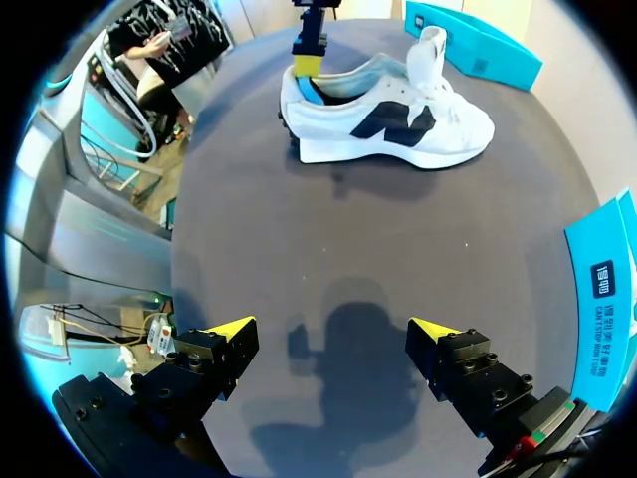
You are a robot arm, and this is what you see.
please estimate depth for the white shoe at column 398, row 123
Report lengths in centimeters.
Roughly 19.1cm.

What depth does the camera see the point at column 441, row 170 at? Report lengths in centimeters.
Roughly 23.8cm.

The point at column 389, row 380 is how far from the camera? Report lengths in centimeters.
Roughly 18.5cm.

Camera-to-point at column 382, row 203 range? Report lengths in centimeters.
Roughly 23.6cm.

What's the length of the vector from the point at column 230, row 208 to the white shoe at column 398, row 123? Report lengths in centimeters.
Roughly 23.7cm.

